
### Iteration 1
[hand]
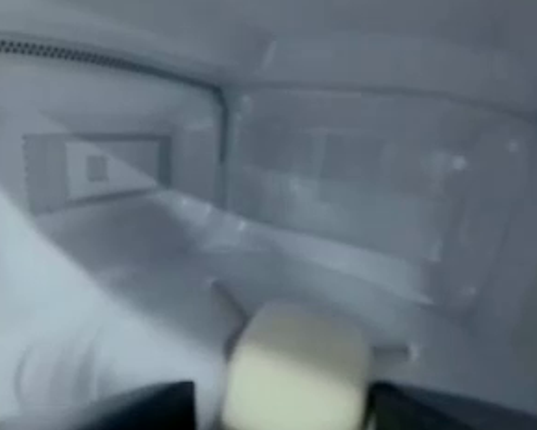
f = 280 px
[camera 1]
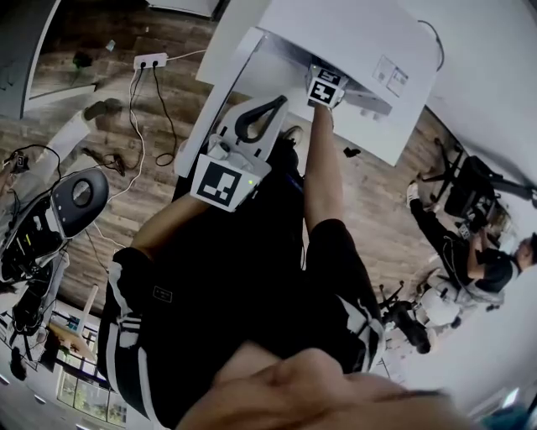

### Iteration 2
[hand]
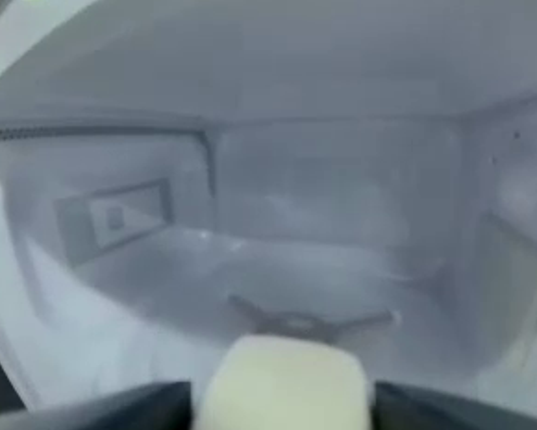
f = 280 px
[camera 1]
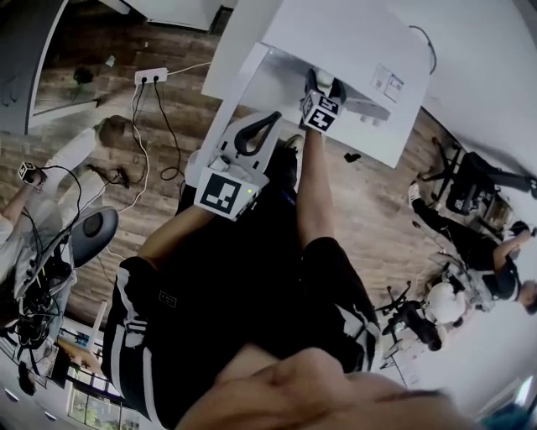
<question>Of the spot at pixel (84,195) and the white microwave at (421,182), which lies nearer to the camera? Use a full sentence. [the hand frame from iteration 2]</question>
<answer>Of the white microwave at (421,182) and the spot at pixel (84,195), the one nearer the lens is the spot at pixel (84,195).</answer>
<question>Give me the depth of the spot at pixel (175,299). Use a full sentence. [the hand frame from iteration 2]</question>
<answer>The spot at pixel (175,299) appears at a camera distance of 10.4 in.</answer>
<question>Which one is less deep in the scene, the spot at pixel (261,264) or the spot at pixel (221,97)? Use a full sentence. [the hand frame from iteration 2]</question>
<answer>Out of the spot at pixel (261,264) and the spot at pixel (221,97), closest to the camera is the spot at pixel (221,97).</answer>
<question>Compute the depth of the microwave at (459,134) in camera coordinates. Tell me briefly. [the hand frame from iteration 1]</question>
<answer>The depth of the microwave at (459,134) is 7.7 in.</answer>
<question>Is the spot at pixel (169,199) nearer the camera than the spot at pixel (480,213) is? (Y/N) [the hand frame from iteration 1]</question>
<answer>N</answer>
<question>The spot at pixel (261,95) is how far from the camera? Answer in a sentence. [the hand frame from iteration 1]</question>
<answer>The distance from the camera to the spot at pixel (261,95) comes out to 10.3 in.</answer>
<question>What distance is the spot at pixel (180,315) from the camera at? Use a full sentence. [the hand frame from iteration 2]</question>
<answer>Measured from the camera, the spot at pixel (180,315) is 9.4 in away.</answer>
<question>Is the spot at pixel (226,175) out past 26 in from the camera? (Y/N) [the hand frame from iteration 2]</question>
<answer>N</answer>
